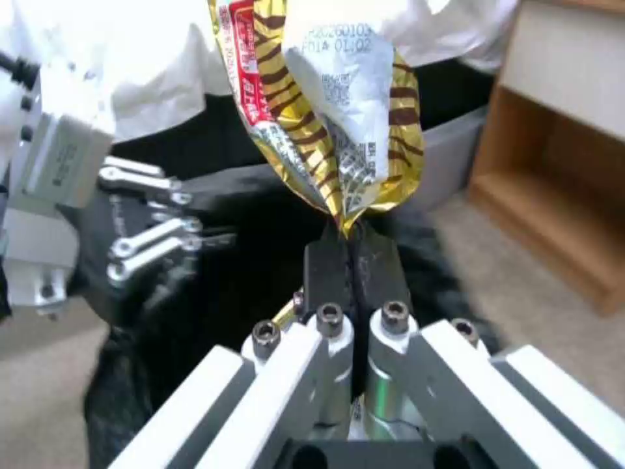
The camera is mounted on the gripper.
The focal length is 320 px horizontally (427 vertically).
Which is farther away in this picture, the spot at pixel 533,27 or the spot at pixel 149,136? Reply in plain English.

The spot at pixel 533,27 is the farther one.

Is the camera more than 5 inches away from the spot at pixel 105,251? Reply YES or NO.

YES

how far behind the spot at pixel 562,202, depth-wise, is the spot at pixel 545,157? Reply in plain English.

6.2 inches, approximately.

